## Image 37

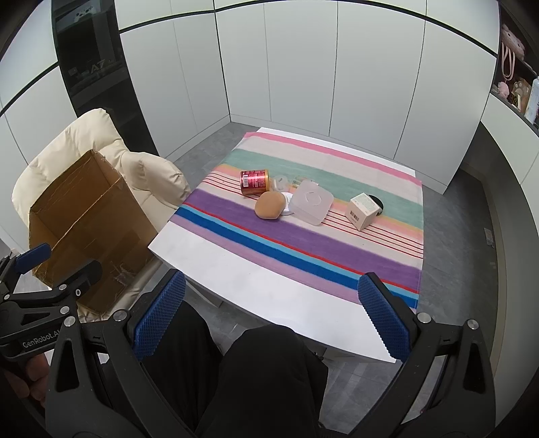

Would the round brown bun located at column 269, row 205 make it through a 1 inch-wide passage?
No
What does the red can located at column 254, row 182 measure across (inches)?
2.7 inches
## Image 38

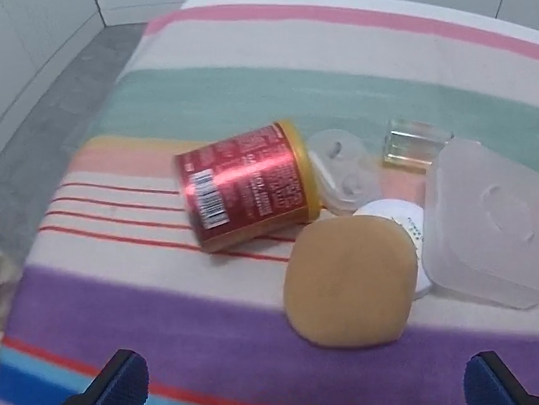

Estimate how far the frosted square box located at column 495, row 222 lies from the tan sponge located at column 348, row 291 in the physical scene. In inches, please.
3.4 inches
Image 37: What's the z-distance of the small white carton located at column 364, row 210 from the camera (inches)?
15.5 inches
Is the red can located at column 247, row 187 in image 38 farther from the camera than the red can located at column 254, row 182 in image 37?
No
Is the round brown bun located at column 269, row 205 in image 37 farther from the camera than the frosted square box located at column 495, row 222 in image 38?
Yes
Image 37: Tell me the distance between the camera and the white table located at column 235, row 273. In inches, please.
15.1 inches
